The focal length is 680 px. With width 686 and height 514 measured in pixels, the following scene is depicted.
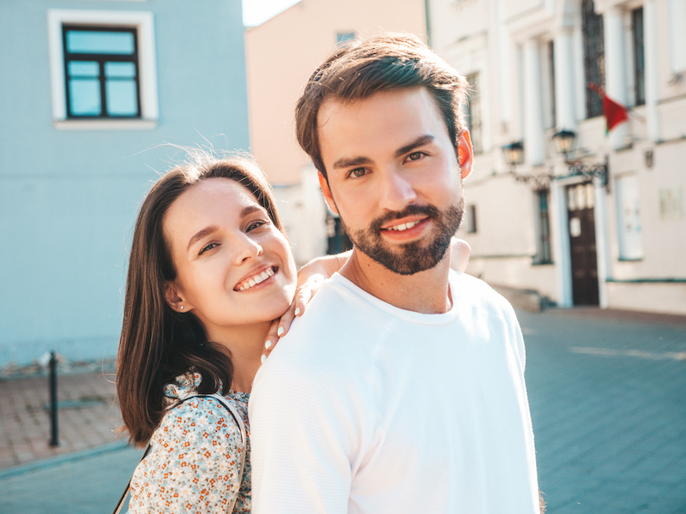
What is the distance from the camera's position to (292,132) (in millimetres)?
1932

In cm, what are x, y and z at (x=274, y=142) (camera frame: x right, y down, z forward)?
(-324, -544, 3241)

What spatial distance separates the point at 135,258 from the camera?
2301 millimetres

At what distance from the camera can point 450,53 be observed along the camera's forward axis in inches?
811

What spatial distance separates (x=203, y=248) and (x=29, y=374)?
10.2m

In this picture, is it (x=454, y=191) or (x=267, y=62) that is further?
(x=267, y=62)

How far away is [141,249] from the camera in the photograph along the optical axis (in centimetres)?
228

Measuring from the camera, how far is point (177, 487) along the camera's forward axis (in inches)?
67.6

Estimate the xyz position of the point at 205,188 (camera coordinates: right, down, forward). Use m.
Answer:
(-0.46, -0.23, 2.26)

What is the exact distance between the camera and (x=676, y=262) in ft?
45.3

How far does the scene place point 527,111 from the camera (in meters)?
18.0

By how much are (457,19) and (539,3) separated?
3.66 meters

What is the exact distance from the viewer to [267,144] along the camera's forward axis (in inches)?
1278

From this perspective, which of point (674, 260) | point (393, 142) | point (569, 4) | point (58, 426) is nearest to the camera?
point (393, 142)

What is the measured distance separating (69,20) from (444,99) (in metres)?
11.3

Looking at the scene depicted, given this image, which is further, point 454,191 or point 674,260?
point 674,260

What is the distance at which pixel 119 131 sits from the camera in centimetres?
1177

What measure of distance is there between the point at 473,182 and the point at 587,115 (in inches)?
175

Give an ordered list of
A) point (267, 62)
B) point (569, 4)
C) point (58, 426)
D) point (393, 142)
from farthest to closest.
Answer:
point (267, 62) → point (569, 4) → point (58, 426) → point (393, 142)

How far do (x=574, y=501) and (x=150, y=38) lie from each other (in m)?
10.2

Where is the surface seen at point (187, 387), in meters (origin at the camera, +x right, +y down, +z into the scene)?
(-0.48, 0.40, 2.09)

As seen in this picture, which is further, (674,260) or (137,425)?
(674,260)

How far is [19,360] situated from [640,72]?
13768mm
